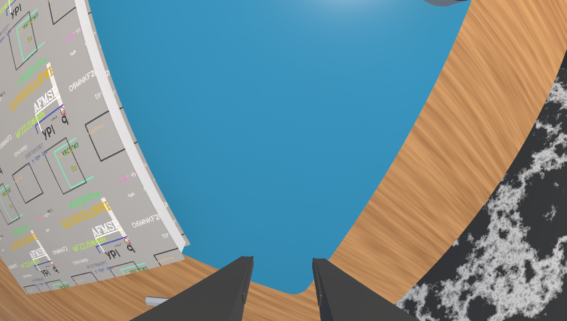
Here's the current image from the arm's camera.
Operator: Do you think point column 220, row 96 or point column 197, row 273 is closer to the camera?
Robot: Point column 220, row 96
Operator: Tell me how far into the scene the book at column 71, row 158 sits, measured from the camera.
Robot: 10.0 cm
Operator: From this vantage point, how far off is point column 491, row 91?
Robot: 12.2 cm
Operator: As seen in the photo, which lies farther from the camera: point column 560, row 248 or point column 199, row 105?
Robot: Point column 560, row 248
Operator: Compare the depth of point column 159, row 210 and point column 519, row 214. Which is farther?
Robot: Point column 519, row 214
